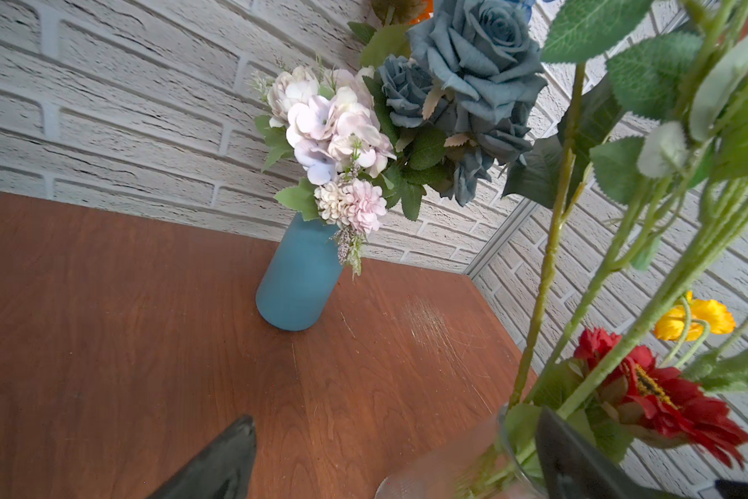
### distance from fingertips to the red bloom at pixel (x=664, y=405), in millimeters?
176 millimeters

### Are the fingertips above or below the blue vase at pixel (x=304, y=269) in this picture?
Below

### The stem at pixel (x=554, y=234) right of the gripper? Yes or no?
Yes

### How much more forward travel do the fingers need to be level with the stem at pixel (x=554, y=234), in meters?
0.134 meters

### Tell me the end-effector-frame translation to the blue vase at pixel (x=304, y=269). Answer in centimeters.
11.4 centimeters left, 8.1 centimeters down, 26.0 centimeters forward

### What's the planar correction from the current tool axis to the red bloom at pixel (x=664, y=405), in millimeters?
159 millimeters right, 56 millimeters down

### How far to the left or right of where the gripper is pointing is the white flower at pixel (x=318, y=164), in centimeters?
6.3 centimeters left

